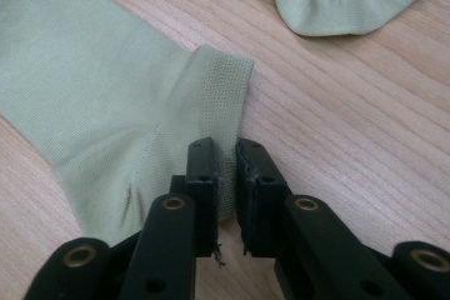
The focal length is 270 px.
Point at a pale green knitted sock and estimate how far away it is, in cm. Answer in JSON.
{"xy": [315, 18], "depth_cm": 12.9}
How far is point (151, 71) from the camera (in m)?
0.129
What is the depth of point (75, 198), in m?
0.106
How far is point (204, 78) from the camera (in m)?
0.105
